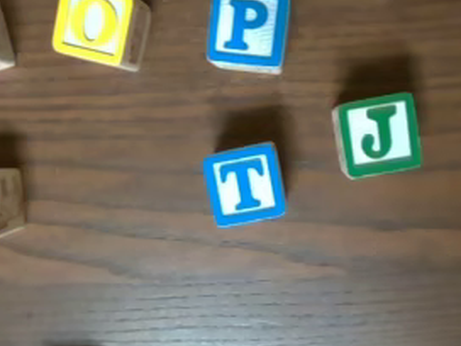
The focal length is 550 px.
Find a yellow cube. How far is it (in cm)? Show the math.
Location: (102, 17)
Edges: (59, 13), (146, 35)
Size in pixels = √((146 − 59)² + (35 − 13)²) = 90 px
Actual size ≈ 3.7 cm
Depth = focal length × actual size / size in pixels = 550 × 3.7 / 90 = 22.6 cm
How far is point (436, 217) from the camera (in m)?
0.253
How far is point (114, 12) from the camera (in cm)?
22.0
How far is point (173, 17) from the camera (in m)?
0.247
